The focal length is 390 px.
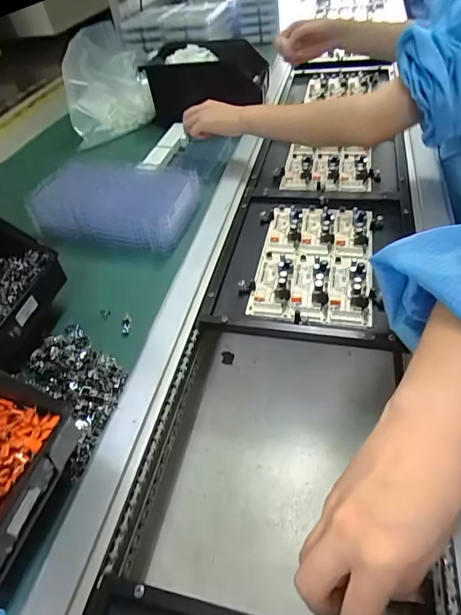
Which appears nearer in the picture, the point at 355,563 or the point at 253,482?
the point at 355,563

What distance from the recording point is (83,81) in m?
0.726

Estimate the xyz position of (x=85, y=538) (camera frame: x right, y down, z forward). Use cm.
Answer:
(-11.2, 17.8, 30.2)

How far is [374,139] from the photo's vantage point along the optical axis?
547 mm

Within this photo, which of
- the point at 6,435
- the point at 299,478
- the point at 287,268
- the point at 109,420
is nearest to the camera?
the point at 6,435

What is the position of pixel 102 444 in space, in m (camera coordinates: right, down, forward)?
(-0.114, 0.122, 0.351)

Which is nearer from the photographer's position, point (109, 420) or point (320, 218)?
point (109, 420)

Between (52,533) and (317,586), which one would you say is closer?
(317,586)

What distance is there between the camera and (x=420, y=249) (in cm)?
32.3

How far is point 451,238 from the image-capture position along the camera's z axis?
311mm

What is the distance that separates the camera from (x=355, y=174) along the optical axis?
0.625 m

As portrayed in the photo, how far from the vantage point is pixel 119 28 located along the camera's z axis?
3.304 ft

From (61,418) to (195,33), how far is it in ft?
3.521

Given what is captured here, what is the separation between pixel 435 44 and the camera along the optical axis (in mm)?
424

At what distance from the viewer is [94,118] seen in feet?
2.575

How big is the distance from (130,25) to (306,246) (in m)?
0.870

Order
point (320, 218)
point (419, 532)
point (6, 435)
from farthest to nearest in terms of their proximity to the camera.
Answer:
1. point (320, 218)
2. point (6, 435)
3. point (419, 532)

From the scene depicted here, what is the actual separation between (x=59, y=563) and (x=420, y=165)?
63.4cm

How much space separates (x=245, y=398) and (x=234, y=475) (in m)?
0.094

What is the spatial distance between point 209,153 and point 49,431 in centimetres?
57.8

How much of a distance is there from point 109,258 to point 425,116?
0.433 m

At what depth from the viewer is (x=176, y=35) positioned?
1009mm

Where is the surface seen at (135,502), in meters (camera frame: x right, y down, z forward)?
(-0.079, 0.162, 0.325)
